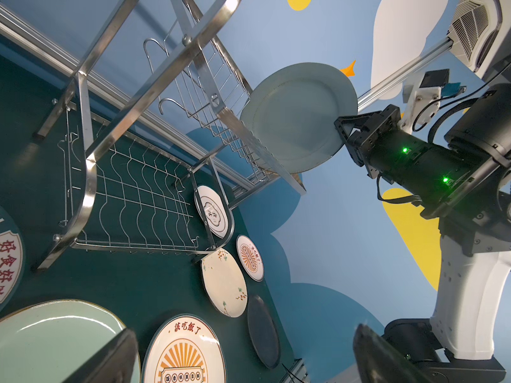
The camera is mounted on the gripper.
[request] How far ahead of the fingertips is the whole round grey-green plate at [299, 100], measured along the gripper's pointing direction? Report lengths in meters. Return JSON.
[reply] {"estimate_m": 0.365}
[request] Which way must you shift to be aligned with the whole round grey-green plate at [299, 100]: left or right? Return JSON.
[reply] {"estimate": "right"}
